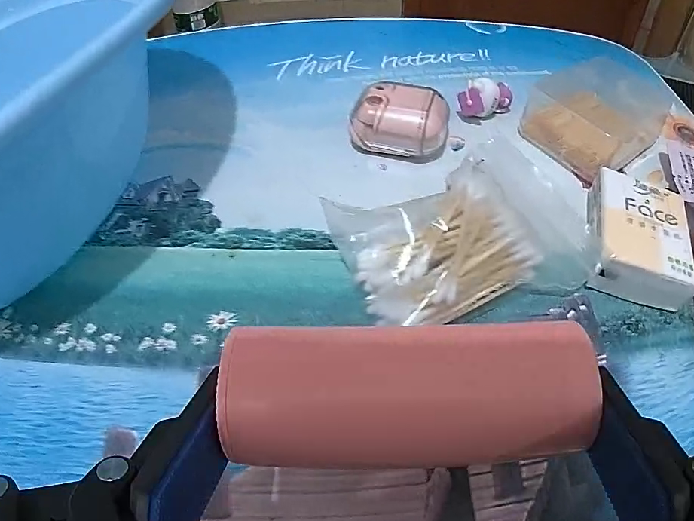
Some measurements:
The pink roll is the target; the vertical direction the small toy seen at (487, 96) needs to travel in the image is down.
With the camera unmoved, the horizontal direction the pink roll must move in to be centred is left.
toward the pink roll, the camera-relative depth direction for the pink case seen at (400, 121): closer
